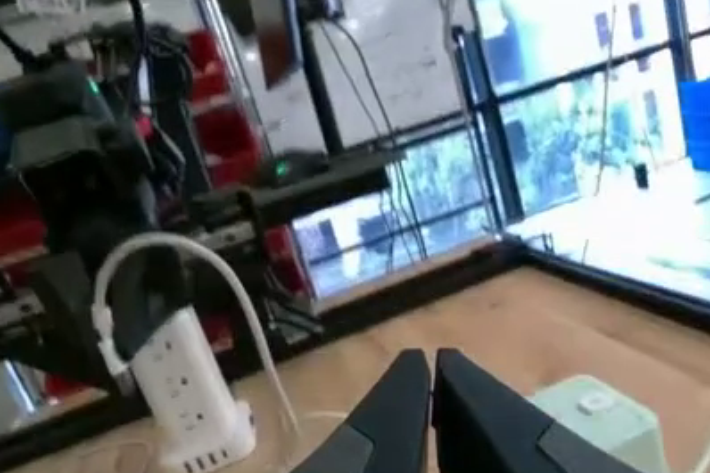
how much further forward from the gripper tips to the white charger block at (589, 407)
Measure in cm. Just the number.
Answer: 15.8
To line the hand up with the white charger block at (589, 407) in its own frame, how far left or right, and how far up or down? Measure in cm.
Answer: 9.6 to the right and 11.1 down
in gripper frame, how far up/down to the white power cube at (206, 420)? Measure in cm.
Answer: 24.4 down
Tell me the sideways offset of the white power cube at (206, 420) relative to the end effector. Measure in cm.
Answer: 16.5 to the left
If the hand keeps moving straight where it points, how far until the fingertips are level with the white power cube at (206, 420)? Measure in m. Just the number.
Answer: 0.339
